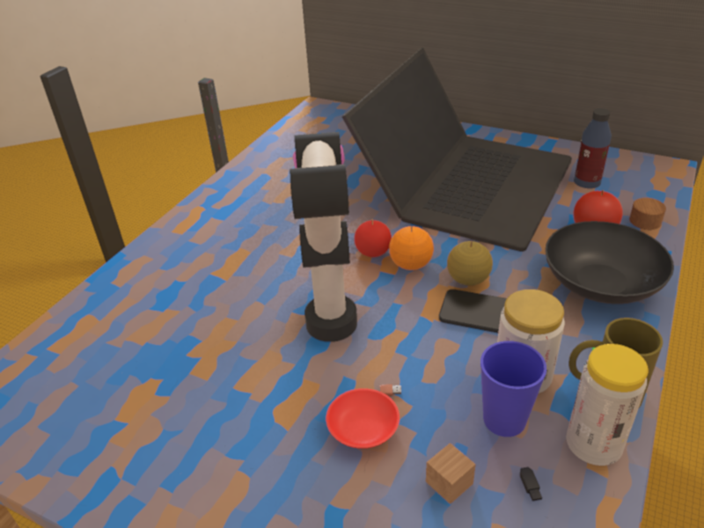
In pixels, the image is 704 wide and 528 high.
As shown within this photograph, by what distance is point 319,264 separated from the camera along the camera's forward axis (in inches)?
35.55

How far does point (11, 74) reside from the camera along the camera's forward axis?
3.317 m

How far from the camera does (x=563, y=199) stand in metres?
1.260

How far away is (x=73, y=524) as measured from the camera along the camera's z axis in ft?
2.523

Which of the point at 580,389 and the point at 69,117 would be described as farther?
the point at 69,117

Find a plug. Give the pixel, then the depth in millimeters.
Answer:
[531,483], 773 millimeters

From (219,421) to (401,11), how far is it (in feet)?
3.345

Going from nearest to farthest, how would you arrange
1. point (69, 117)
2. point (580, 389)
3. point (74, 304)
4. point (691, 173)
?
point (580, 389) < point (74, 304) < point (691, 173) < point (69, 117)

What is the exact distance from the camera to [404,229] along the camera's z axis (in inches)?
42.97

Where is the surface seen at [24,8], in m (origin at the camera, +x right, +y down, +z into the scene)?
(-1.586, -1.237, 3.161)

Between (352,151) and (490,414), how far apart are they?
0.781m

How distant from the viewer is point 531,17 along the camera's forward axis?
1.352 m

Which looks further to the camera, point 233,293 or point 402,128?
point 402,128

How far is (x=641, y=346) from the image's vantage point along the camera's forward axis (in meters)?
0.856

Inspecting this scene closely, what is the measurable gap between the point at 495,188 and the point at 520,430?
0.573 meters

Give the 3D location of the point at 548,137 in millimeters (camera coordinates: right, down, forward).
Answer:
(438, -281, 1456)

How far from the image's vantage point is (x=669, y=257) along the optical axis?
3.367ft

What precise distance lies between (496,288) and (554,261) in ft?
0.354
